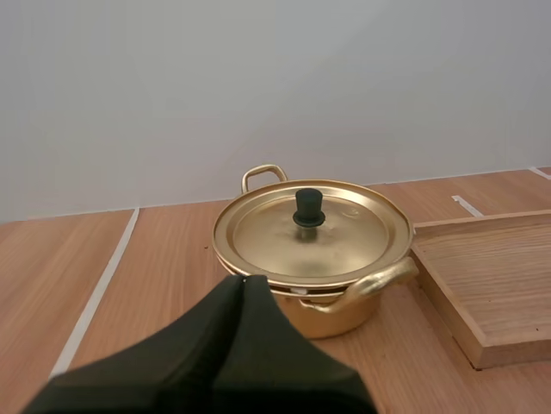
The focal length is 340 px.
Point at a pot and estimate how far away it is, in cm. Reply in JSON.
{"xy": [330, 241], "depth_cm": 26.6}
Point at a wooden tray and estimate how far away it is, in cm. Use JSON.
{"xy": [485, 266], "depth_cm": 32.7}
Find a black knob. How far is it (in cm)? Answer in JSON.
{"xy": [308, 216], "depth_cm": 28.1}
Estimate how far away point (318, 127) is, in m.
0.460
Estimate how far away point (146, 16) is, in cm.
37.2
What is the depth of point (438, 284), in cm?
28.8
